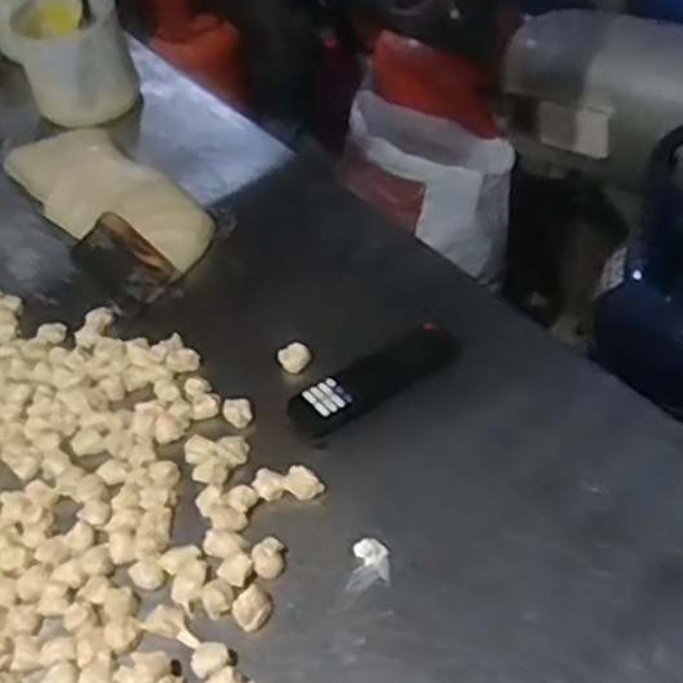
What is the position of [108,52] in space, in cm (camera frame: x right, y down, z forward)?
(-32.0, -39.4, 121.7)

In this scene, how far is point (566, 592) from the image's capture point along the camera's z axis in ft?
2.04

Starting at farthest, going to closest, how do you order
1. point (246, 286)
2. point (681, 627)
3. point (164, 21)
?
point (164, 21) > point (246, 286) > point (681, 627)

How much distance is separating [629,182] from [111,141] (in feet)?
2.54

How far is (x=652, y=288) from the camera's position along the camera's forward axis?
105.0 centimetres

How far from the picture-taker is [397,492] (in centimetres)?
70.8

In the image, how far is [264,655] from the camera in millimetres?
624

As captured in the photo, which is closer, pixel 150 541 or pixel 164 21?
pixel 150 541

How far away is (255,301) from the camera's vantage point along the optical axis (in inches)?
35.87

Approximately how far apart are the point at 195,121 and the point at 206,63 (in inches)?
57.29

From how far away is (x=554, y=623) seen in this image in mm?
606

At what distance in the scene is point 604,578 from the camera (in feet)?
2.06

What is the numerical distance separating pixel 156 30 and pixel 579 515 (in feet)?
7.36

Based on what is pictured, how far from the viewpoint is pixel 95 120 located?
4.133 feet

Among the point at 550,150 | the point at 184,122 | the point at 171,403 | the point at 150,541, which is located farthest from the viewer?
the point at 550,150

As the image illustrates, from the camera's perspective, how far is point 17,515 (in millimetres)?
727

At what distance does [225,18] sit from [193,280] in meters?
1.83

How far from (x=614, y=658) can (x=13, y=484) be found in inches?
20.39

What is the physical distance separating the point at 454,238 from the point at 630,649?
923 millimetres

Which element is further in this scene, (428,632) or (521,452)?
(521,452)

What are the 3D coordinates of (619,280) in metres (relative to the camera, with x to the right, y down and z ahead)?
(0.334, -0.072, 1.074)

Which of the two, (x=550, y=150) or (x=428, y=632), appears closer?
(x=428, y=632)

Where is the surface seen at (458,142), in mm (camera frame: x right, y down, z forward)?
(205, -348, 1582)
